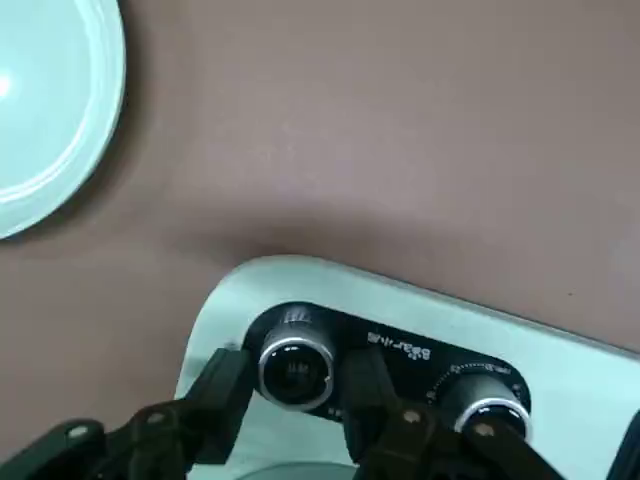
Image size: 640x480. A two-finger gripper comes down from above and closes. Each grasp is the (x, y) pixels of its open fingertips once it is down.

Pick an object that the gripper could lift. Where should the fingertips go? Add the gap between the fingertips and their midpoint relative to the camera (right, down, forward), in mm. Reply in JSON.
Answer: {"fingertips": [[238, 344], [360, 368]], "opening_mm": 55, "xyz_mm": [-11, 50, 172]}

